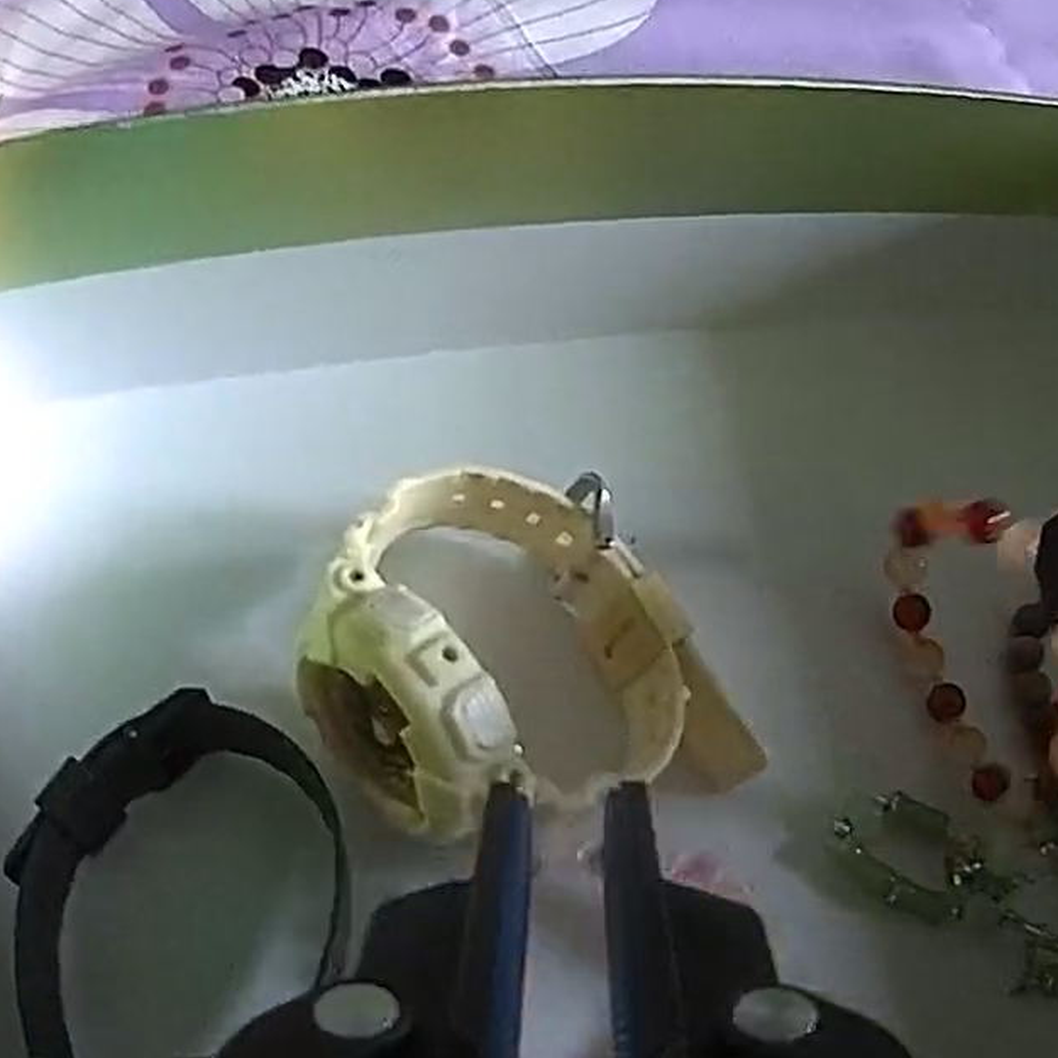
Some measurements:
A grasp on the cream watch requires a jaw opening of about 65mm.
